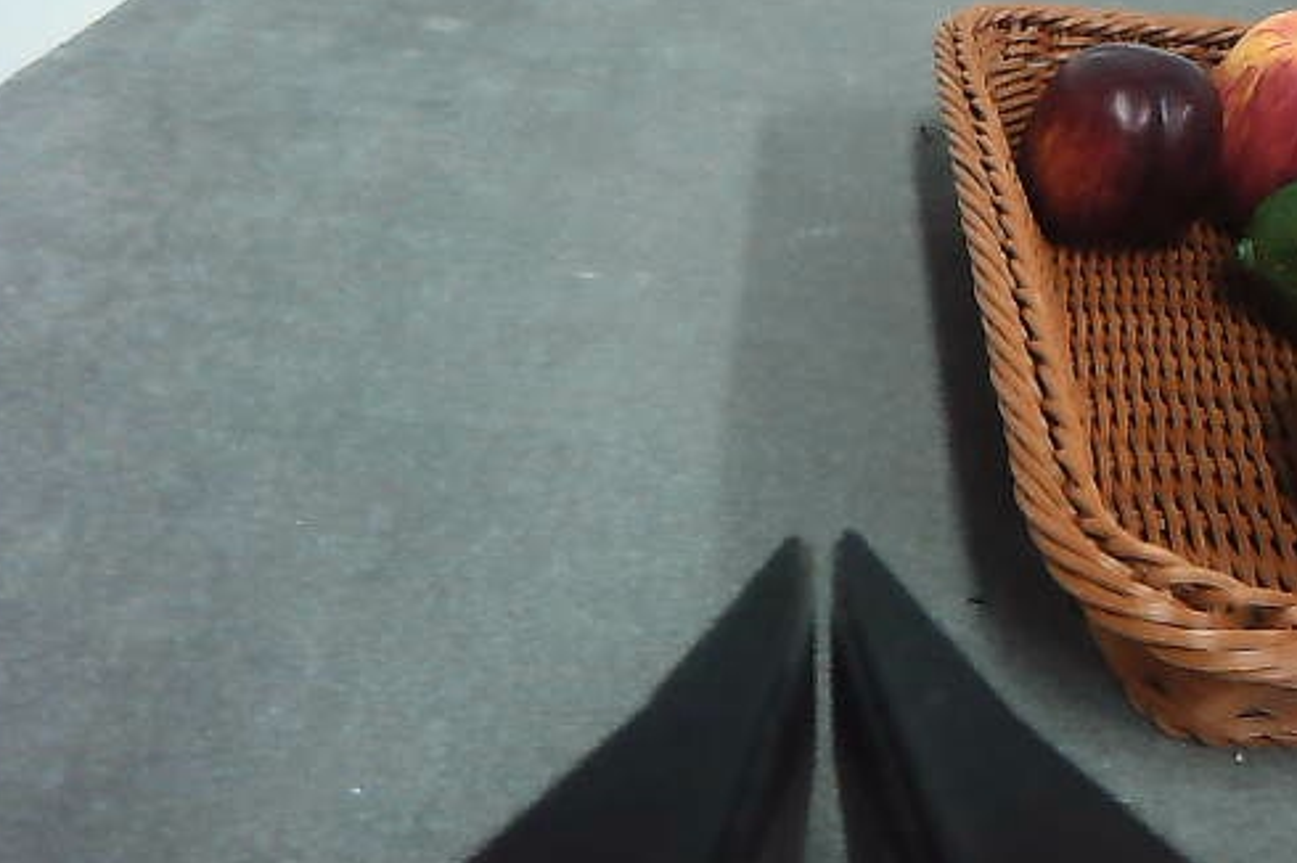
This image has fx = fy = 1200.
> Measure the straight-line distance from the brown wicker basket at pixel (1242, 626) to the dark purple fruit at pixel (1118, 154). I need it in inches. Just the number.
7.7
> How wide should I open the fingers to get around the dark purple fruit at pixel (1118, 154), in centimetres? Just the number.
6.0
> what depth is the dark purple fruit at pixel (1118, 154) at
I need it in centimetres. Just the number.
36.7
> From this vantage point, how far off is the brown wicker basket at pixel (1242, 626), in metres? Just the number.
0.198
